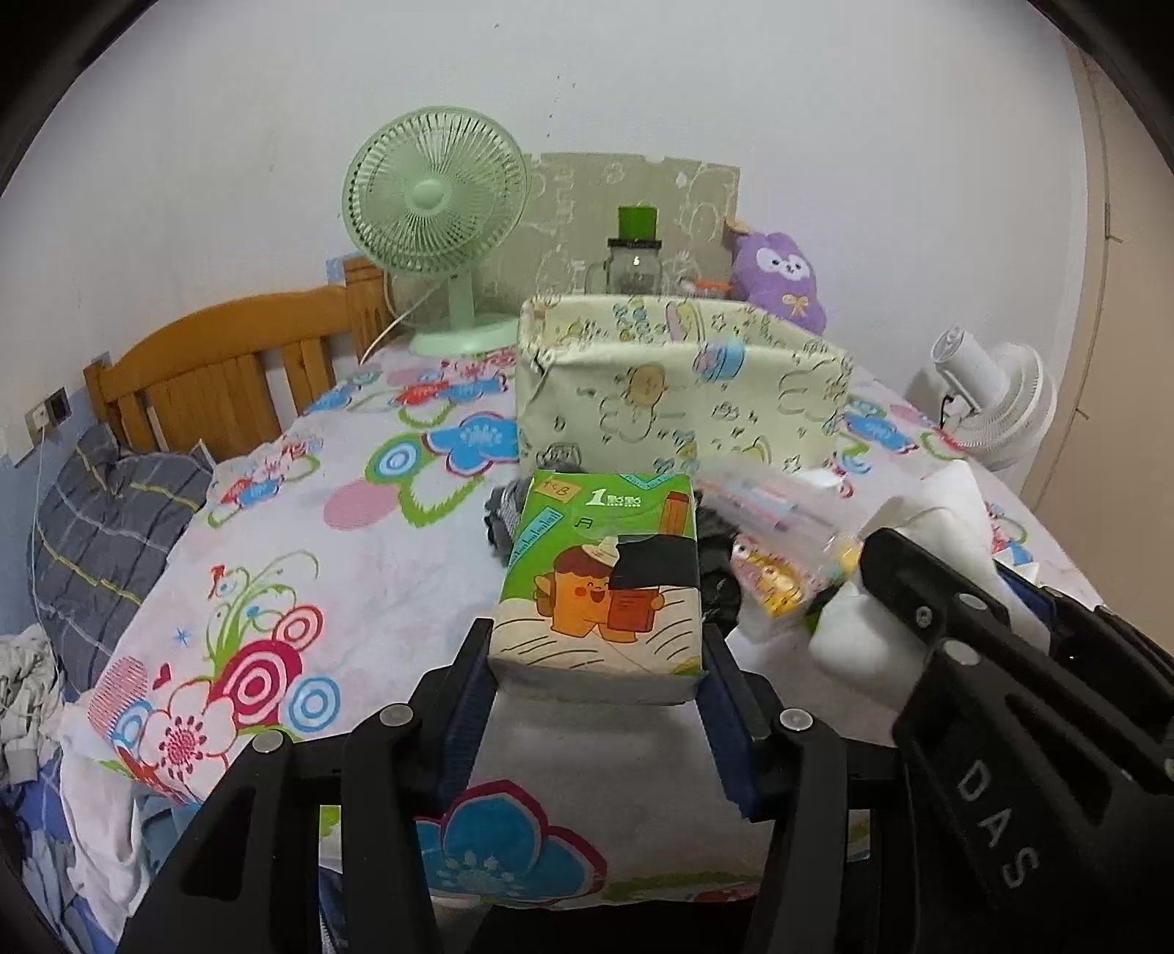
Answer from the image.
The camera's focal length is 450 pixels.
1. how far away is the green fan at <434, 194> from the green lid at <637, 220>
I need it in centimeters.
25.7 cm.
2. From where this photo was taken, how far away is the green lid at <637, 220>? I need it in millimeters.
486 mm.
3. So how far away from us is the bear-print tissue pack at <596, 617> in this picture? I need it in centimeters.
10.7 cm.
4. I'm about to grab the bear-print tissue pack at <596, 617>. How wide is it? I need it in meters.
0.050 m.
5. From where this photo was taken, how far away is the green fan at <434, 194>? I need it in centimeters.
36.7 cm.
